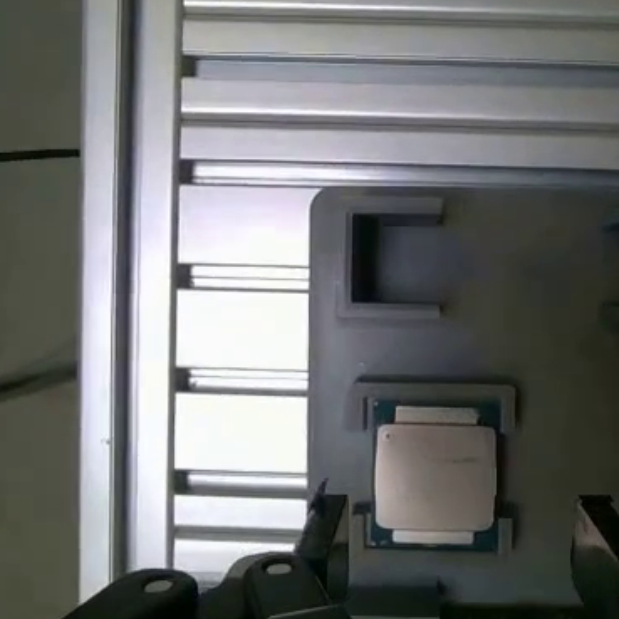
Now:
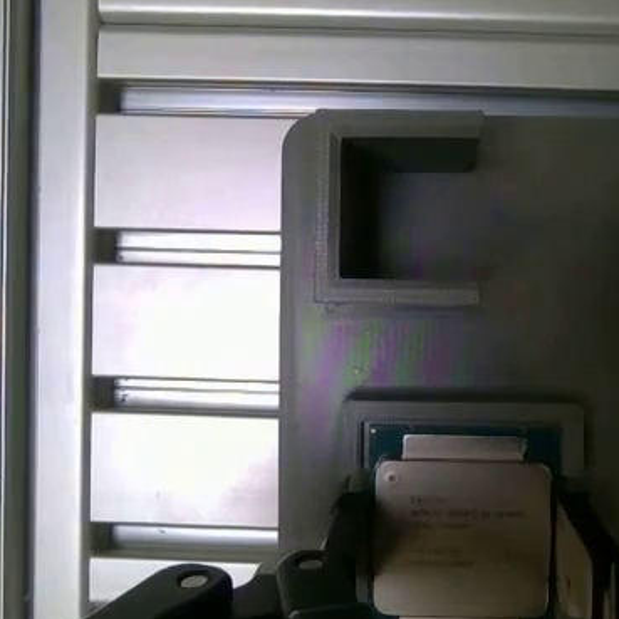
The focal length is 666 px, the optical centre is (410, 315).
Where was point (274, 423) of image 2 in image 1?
[304, 400]
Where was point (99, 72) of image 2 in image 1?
[181, 155]
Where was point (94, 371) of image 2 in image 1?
[177, 364]
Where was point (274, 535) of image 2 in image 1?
[304, 480]
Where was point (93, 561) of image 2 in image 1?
[176, 497]
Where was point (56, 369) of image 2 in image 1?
[150, 363]
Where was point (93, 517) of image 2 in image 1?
[176, 466]
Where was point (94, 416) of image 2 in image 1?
[177, 396]
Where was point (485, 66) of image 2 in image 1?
[449, 150]
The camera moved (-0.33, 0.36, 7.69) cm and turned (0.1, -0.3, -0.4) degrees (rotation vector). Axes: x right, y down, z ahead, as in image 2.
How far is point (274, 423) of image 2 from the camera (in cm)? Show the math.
Same point in image 1: (304, 400)
Lens distortion: small
With the camera's turn undone = (304, 400) rotated by (-0.1, 0.3, 0.4) degrees = (307, 400)
Parallax in x = 307 − 274 = 33 px
Pixels from centre = 307 − 410 = -103 px
Depth = (focal length × move right − pixels from centre × move ahead) ÷ parallax = (666 × (-0.33) − (-103) × 7.69) ÷ 33 = (-219.78 − (-792.07)) ÷ 33 = 572.29 ÷ 33 = 17.3 cm
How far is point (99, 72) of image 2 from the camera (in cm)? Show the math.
Same point in image 1: (181, 155)
Lens distortion: small
With the camera's turn undone = (181, 155) rotated by (-0.1, 0.3, 0.4) degrees = (186, 155)
Parallax in x = 186 − 99 = 87 px
Pixels from centre = 186 − 410 = -224 px
Depth = (focal length × move right − pixels from centre × move ahead) ÷ parallax = (666 × (-0.33) − (-224) × 7.69) ÷ 87 = (-219.78 − (-1722.56)) ÷ 87 = 1502.78 ÷ 87 = 17.3 cm
